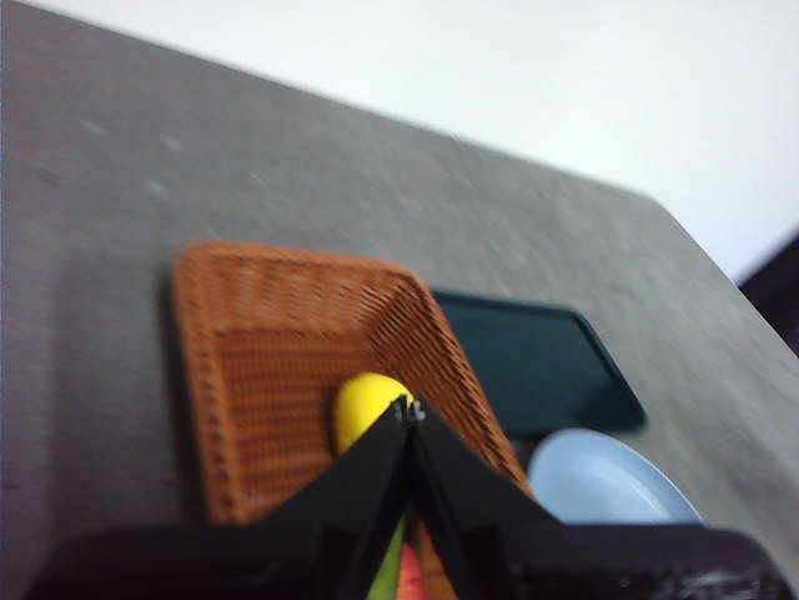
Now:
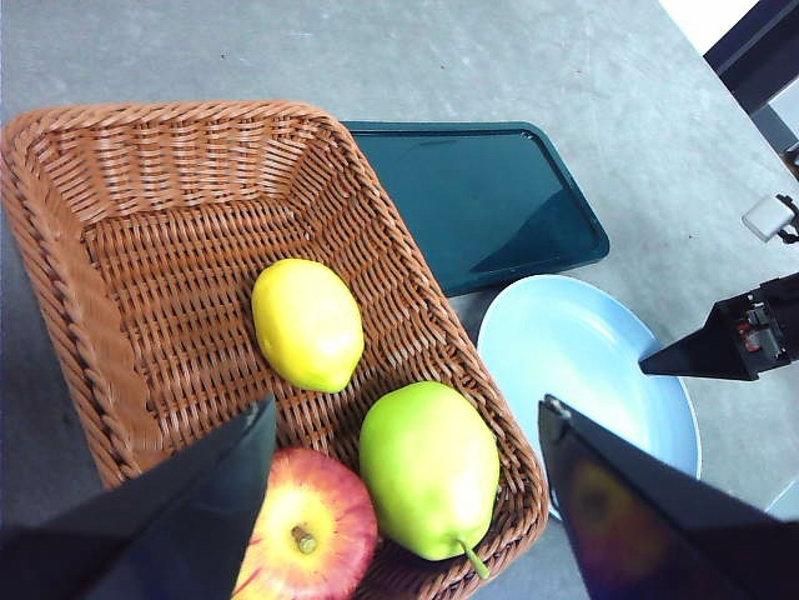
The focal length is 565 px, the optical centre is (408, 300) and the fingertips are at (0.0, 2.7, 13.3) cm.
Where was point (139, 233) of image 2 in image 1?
[253, 343]
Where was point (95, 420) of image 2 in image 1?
[215, 466]
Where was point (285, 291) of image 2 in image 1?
[369, 396]
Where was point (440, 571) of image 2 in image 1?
out of view
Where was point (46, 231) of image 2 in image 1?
[204, 321]
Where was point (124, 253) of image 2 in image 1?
[240, 356]
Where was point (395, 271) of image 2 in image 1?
[457, 401]
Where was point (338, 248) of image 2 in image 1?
[408, 378]
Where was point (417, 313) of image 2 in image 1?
[474, 438]
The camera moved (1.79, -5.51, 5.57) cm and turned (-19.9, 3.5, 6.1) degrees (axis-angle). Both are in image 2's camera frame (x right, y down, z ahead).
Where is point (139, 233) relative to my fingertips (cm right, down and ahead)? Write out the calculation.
In image 1: (253, 343)
Lens distortion: small
Without the rotation = (253, 343) rotated by (19.9, -3.5, -6.1) degrees = (205, 161)
Disparity in y = 161 - 233 = -72 px
Pixels from centre = 161 - 300 = -139 px
Depth = (focal length * move down - pixels from centre * move ahead) / disparity = (565 * (-5.51) - (-139) * 5.57) / (-72) = (-3113.15 - (-774.23)) / (-72) = -2338.92 / (-72) = 32.5 cm
Right of the camera = (x - centre x) * depth / focal length = (139 - 408) * 32.5 / 565 = -15.5 cm
Down from the camera = (y - centre y) * depth / focal length = (233 - 300) * 32.5 / 565 = -3.9 cm
Offset = (right, down, depth) - fingertips = (-15.5, -3.9, 32.5) - (0.0, 2.7, 13.3) = (-15.5, -6.6, 19.2) cm
Would closing now pinch that exact spot? no
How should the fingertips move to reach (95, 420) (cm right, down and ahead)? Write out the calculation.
In image 1: (215, 466)
Lens distortion: small
Without the rotation = (215, 466) rotated by (19.9, -3.5, -6.1) degrees = (193, 288)
Disparity in y = 288 - 420 = -132 px
Pixels from centre = 288 - 300 = -12 px
Depth = (focal length * move down - pixels from centre * move ahead) / disparity = (565 * (-5.51) - (-12) * 5.57) / (-132) = (-3113.15 - (-66.84)) / (-132) = -3046.31 / (-132) = 23.1 cm
Right of the camera ~ -12.7 cm
Down from the camera ~ 4.8 cm
Offset = (right, down, depth) - fingertips = (-12.7, 4.8, 23.1) - (0.0, 2.7, 13.3) = (-12.7, 2.1, 9.8) cm
Would closing now pinch that exact spot? no
